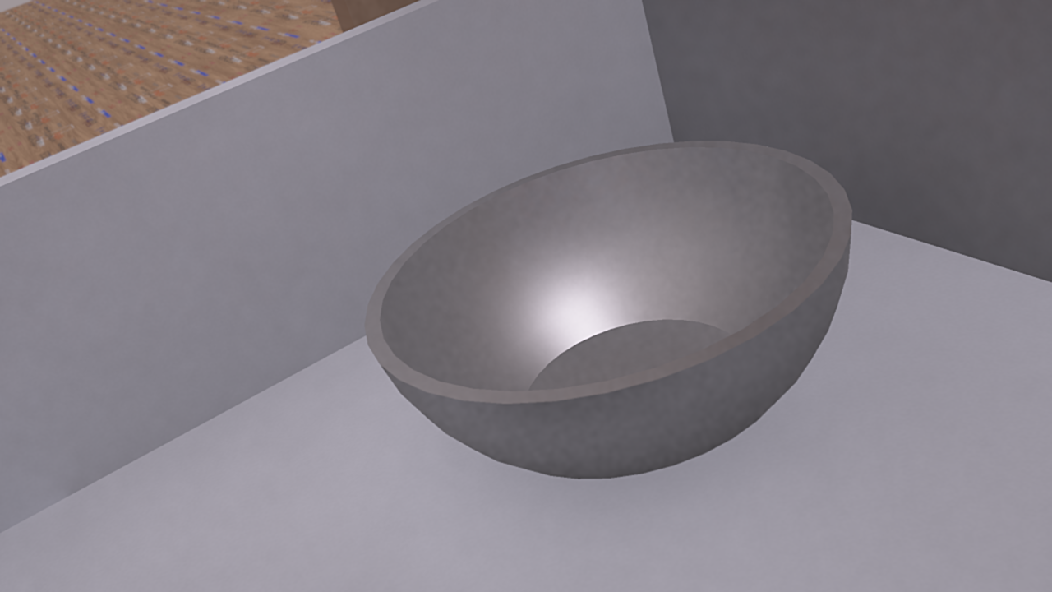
**Question:** How far into the scene is the bowl seen at <617, 306>, counting from the camera?
**Answer:** The camera sees the bowl seen at <617, 306> at a depth of 220 mm.

**Question:** How far into the scene is the surface at <782, 470>, counting from the camera?
**Answer:** The camera sees the surface at <782, 470> at a depth of 172 mm.

**Question:** How far into the scene is the surface at <472, 418>, counting from the camera?
**Answer:** The camera sees the surface at <472, 418> at a depth of 156 mm.

**Question:** How far into the scene is the surface at <99, 581>, counting from the camera?
**Answer:** The camera sees the surface at <99, 581> at a depth of 200 mm.

**Question:** How far into the scene is the surface at <3, 170>, counting from the camera?
**Answer:** The camera sees the surface at <3, 170> at a depth of 1515 mm.

**Question:** How far into the scene is the surface at <191, 89>, counting from the camera?
**Answer:** The camera sees the surface at <191, 89> at a depth of 1634 mm.

**Question:** Guess how far the surface at <680, 108> is from the lens.
**Answer:** Measured from the camera, the surface at <680, 108> is 277 mm away.

**Question:** What's the camera depth reading for the surface at <661, 90>?
**Answer:** Relative to the camera, the surface at <661, 90> sits at a depth of 280 mm.

